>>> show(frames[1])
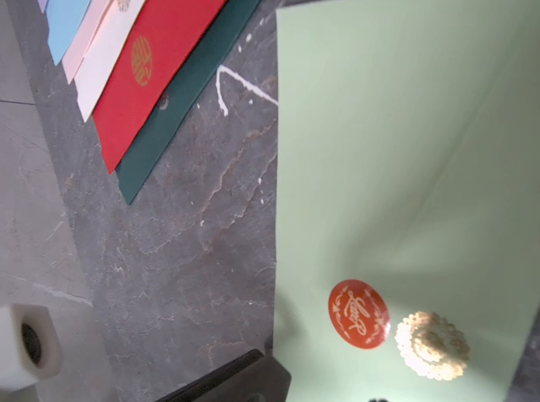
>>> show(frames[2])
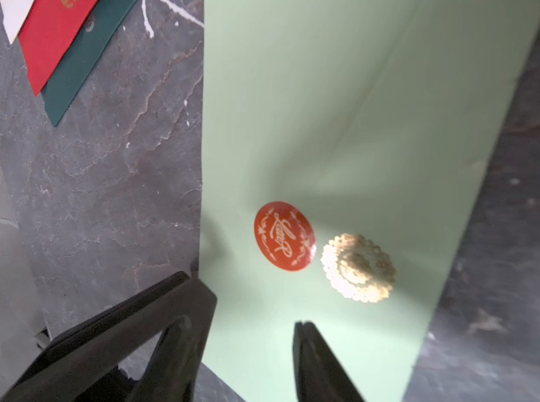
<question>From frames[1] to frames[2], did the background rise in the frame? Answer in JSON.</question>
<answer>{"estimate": "yes"}</answer>
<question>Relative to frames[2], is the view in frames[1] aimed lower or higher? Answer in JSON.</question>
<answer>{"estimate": "higher"}</answer>
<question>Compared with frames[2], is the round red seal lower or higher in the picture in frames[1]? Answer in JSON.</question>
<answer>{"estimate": "lower"}</answer>
